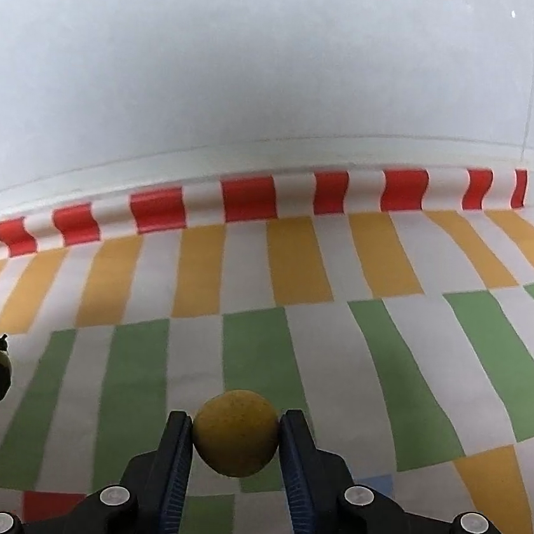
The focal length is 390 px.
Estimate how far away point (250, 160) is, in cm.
30.4
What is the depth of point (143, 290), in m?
0.27
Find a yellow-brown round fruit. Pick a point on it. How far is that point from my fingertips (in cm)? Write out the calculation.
Where the fingertips would meet: at (238, 425), depth ≈ 12.9 cm
Yellow-brown round fruit: at (238, 423), depth ≈ 10.9 cm
Forward = object depth − fingertip depth = 10.9 − 12.9 = -2.0 cm
Right of the fingertips ≈ 0.0 cm
Down from the fingertips ≈ -0.6 cm
Distance = √(forward² + right² + down²) = √((-2.0)² + 0.0² + (-0.6)²) = 2.1 cm
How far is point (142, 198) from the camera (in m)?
0.30
